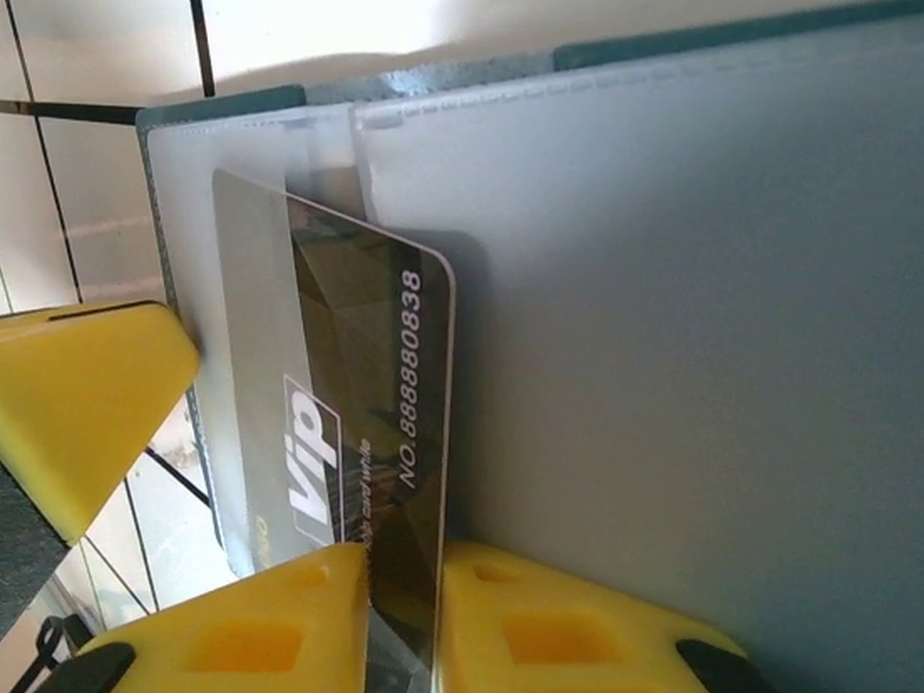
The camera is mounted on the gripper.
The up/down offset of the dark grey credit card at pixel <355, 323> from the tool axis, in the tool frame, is 3.7 centimetres up.
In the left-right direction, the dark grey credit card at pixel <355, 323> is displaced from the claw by 0.6 centimetres left.
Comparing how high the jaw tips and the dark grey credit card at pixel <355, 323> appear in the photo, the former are lower.
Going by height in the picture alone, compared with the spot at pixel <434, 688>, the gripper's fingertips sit higher.
